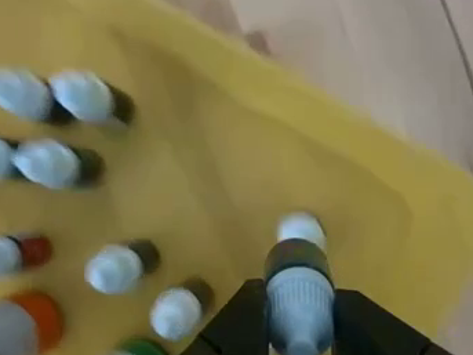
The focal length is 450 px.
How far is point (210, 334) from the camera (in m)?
0.08
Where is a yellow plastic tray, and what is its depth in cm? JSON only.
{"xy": [243, 149], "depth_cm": 20.8}
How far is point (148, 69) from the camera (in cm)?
20.9
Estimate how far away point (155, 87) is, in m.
0.21
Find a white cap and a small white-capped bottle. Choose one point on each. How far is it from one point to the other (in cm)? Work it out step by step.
White cap: pixel (115, 268), depth ≈ 17.4 cm
Small white-capped bottle: pixel (59, 166), depth ≈ 17.8 cm
Offset in the image plane ≈ 4.7 cm
Depth offset = 17.8 - 17.4 = 0.4 cm
Total distance = √(offset in the image plane² + depth offset²) = √(4.7² + 0.4²) = 4.7 cm
